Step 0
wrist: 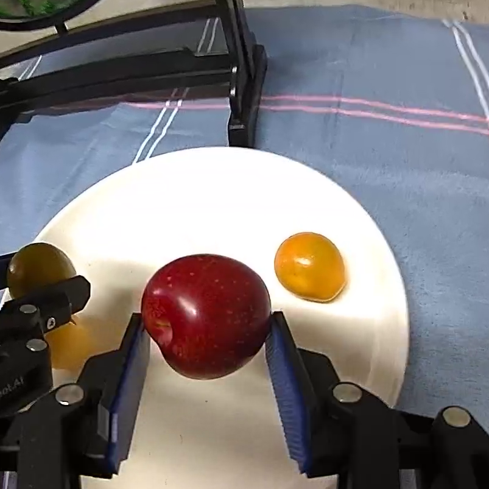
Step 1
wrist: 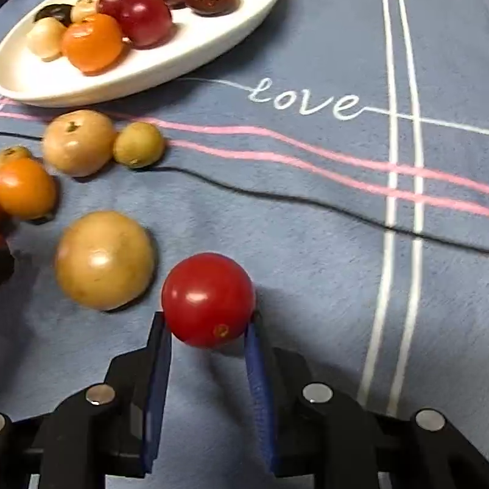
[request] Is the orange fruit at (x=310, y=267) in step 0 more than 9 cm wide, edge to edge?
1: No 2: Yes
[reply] 1
